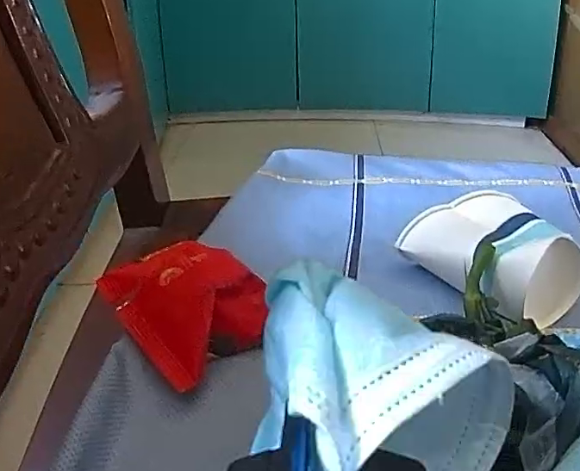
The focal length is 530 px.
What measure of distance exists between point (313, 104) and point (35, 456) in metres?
1.566

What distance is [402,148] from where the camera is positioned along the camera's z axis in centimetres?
149.9

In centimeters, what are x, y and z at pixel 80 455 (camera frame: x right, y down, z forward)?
(-8.5, 8.6, 18.8)

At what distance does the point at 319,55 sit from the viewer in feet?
5.138

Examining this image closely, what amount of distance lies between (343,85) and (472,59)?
0.420 m

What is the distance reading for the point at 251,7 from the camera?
1490 millimetres

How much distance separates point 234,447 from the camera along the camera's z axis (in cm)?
20.7

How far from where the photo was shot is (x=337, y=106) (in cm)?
165.9

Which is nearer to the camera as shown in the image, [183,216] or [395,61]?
[183,216]

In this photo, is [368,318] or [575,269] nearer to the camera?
[368,318]

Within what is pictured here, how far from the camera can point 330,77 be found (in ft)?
5.267

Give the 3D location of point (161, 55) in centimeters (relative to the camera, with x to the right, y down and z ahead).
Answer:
(-39.9, -56.1, 154.6)

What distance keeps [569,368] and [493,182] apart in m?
0.240

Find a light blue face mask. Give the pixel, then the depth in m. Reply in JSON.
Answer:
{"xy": [386, 383], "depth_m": 0.097}

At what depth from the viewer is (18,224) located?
0.194 meters

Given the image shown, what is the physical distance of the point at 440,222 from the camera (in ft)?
0.946

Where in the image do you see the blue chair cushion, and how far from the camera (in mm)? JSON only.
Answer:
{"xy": [190, 443], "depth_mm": 208}

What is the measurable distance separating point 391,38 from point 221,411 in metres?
1.508

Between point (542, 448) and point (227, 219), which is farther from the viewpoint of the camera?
point (227, 219)
